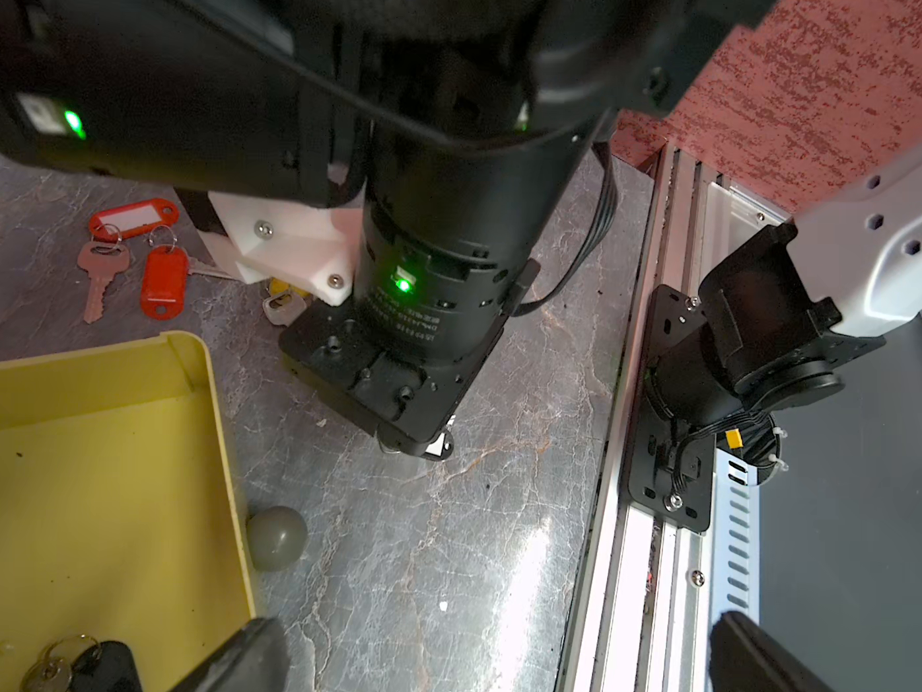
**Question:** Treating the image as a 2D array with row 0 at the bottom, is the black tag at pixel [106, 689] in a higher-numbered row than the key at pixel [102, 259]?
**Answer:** No.

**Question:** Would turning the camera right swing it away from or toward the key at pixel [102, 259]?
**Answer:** Away from.

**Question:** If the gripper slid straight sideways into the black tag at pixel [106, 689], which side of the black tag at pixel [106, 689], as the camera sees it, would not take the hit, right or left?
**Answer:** Left.

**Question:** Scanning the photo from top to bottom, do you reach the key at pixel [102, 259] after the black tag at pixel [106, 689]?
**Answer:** No.

